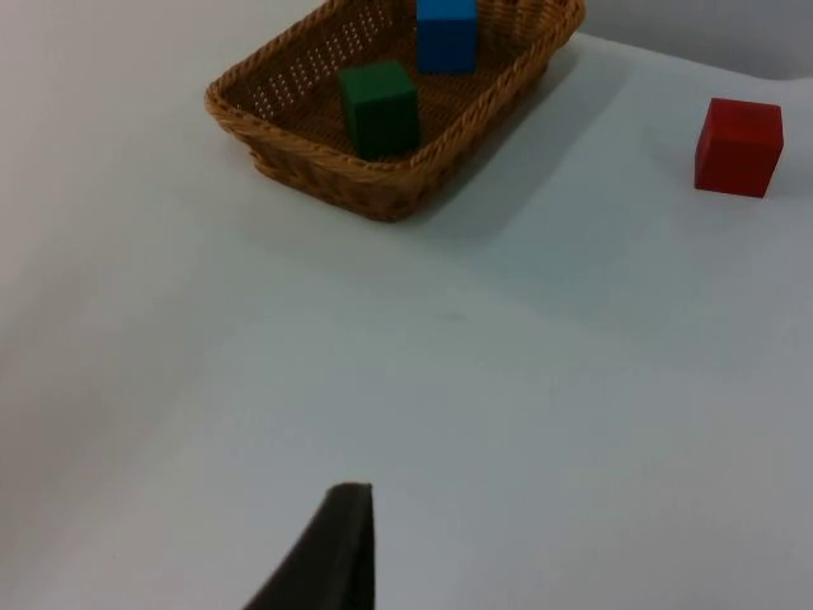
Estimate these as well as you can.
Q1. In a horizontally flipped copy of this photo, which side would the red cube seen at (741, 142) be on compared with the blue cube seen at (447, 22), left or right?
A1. Left.

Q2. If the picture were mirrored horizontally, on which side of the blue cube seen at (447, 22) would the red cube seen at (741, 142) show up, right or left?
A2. Left.

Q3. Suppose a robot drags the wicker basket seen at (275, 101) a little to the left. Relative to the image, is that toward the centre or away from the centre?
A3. Away from the centre.

